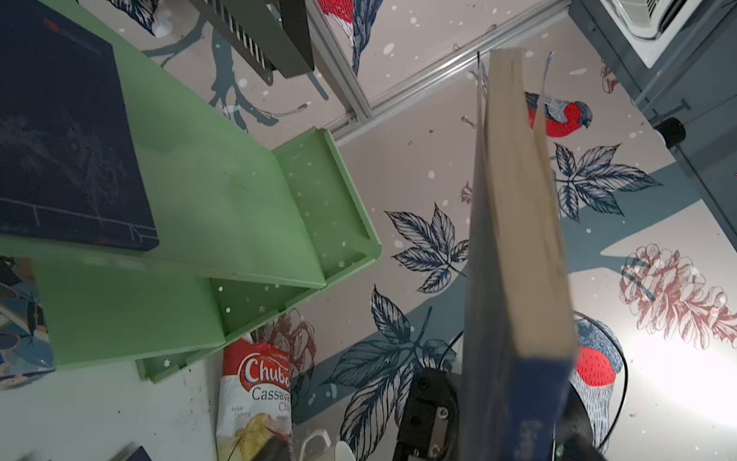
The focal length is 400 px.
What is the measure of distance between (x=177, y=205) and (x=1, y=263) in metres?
0.125

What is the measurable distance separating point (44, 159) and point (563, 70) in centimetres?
90.8

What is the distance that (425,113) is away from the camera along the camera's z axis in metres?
0.909

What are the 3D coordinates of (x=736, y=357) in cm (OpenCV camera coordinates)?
(69.0, 22.3, 66.1)

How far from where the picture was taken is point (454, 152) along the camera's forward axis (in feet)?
2.857

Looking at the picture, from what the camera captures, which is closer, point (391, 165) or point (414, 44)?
point (414, 44)

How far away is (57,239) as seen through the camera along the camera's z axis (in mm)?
199

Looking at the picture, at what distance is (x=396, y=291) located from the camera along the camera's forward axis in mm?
859

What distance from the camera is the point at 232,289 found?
0.582 metres

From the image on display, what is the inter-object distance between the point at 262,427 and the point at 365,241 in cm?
35.7

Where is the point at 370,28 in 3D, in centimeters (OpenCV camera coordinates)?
(0.8, -34.7, 73.0)

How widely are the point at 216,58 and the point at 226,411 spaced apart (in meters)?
0.518

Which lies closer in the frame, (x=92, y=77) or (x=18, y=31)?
(x=18, y=31)

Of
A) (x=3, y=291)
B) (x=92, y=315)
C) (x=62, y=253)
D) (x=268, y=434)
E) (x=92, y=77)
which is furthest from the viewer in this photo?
(x=268, y=434)

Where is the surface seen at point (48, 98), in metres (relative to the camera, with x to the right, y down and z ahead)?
(-0.156, -0.062, 0.222)

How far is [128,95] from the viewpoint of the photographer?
1.036 feet

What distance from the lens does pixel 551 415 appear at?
0.193 ft

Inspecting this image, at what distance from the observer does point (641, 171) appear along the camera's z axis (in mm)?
741

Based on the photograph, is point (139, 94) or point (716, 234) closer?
point (139, 94)

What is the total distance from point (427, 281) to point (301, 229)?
14.78 inches

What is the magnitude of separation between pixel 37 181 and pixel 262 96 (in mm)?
622

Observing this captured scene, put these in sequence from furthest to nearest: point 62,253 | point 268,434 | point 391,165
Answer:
point 391,165 > point 268,434 > point 62,253

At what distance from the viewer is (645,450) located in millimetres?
694
